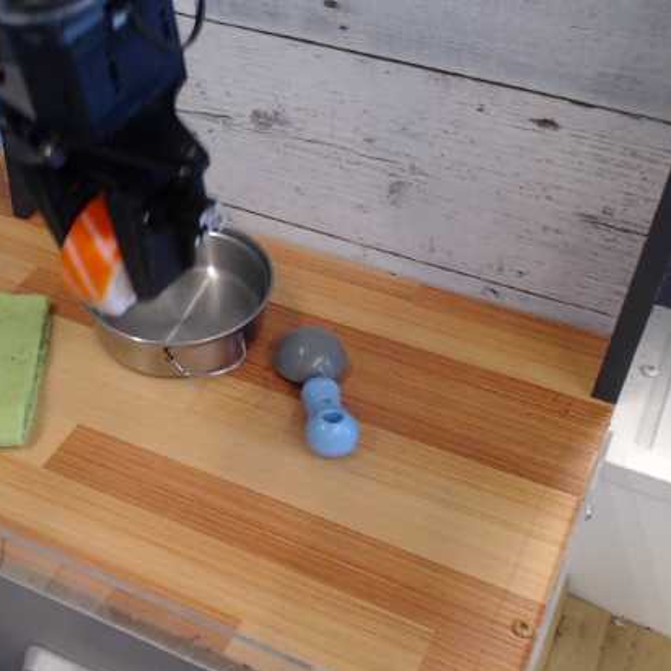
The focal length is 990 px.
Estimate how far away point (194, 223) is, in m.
0.32
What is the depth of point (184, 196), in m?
0.32
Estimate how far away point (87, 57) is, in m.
0.29
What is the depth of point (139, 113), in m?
0.32
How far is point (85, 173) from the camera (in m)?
0.34
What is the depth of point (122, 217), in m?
0.32
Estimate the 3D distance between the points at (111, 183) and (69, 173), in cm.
2.4
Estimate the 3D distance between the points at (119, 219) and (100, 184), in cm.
2.2
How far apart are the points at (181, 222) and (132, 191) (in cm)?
1.8
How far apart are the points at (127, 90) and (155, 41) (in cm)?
1.8
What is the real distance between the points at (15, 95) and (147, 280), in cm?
7.6
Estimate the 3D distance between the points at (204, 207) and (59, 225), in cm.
7.5
